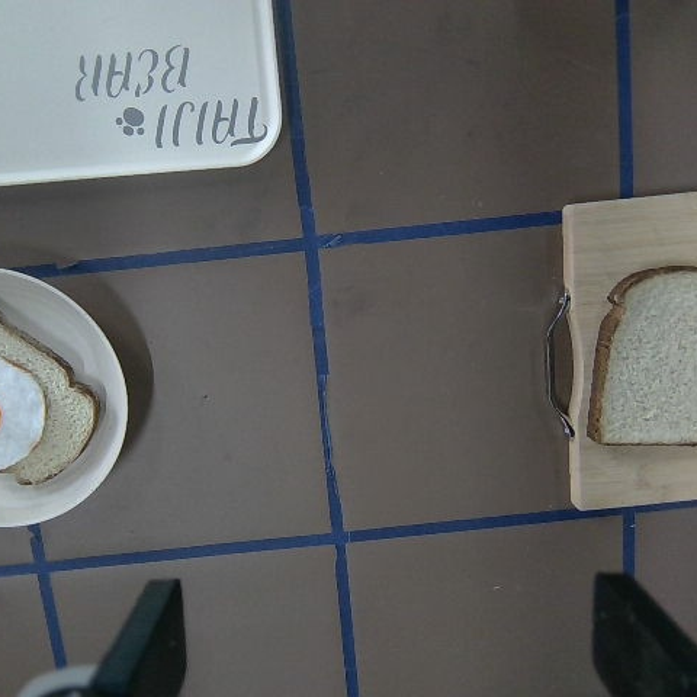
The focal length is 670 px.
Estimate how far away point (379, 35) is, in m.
0.47
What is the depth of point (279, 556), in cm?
55.0
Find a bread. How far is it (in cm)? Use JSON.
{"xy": [671, 333], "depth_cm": 49.2}
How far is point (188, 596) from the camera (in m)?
0.56
